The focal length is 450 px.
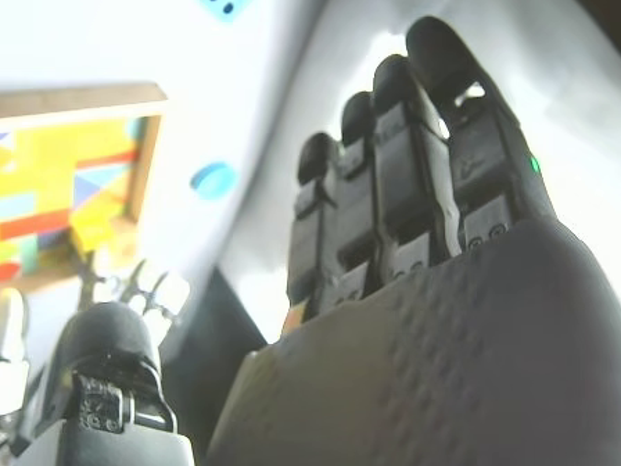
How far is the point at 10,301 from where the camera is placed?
31.8cm

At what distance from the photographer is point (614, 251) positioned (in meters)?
0.401

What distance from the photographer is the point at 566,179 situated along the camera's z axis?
40.2 centimetres

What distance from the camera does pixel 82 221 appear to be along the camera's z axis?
0.452m

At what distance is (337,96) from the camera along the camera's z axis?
19.07 inches
